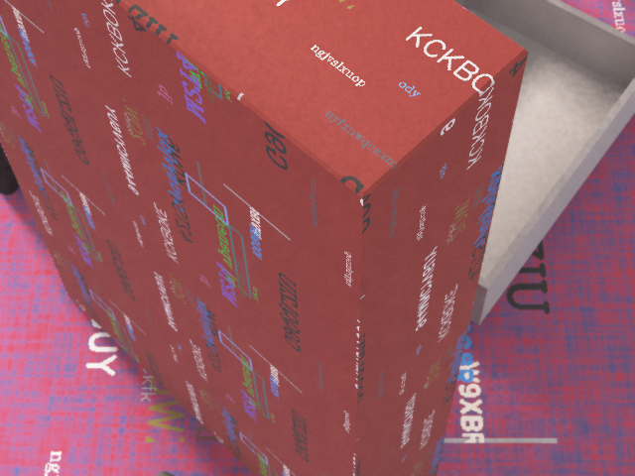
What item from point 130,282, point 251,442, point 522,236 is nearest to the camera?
point 130,282

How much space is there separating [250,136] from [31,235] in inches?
13.78

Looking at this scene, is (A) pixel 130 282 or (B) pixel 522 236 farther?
(B) pixel 522 236

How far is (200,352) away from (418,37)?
0.690 feet

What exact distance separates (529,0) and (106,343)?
287mm

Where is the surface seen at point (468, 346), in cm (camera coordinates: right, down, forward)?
(7.2, 5.2, 55.1)

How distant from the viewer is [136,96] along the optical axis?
302 mm

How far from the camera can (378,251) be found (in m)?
0.27

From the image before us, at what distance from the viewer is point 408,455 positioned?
17.25 inches

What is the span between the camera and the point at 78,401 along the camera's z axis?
0.54 m

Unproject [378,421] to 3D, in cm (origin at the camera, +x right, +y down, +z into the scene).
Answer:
(2.0, 5.9, 37.0)

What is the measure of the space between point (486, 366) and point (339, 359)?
238 millimetres

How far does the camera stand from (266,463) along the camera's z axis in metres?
0.48

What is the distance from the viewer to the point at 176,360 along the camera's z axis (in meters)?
0.48

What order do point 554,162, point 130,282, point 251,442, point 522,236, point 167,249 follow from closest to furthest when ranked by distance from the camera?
point 167,249, point 130,282, point 251,442, point 522,236, point 554,162

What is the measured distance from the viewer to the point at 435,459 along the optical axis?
485mm

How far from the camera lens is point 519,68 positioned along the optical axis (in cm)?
26.2

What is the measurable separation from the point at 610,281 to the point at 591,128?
0.296 ft

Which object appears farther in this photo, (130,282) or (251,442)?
(251,442)

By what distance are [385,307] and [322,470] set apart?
0.14m

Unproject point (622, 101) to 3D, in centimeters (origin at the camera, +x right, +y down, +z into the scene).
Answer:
(15.3, -6.8, 57.6)

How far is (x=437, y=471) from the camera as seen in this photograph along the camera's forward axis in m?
0.51

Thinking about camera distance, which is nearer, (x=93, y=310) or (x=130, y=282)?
(x=130, y=282)
